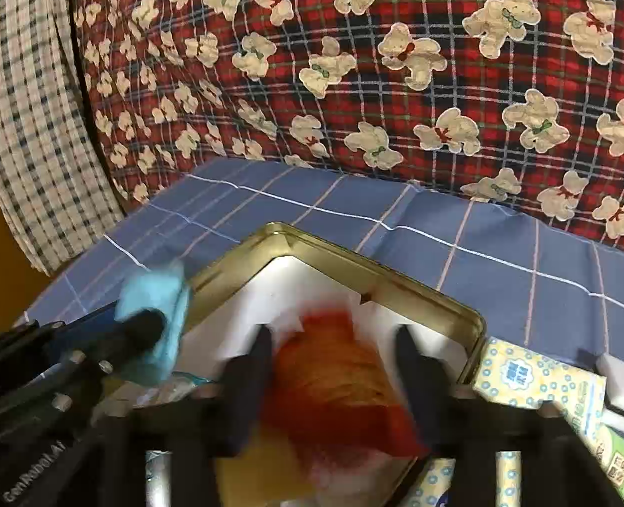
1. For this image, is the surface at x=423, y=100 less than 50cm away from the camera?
yes
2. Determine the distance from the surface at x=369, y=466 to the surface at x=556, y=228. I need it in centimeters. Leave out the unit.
34.9
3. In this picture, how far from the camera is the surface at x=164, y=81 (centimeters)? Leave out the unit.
50.9
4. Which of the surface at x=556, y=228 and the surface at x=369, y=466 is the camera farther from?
surface at x=556, y=228
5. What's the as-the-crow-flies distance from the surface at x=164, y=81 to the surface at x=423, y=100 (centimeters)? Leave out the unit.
52.1
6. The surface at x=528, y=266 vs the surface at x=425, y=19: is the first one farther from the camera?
yes
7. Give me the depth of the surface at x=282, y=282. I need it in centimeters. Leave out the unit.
27.0
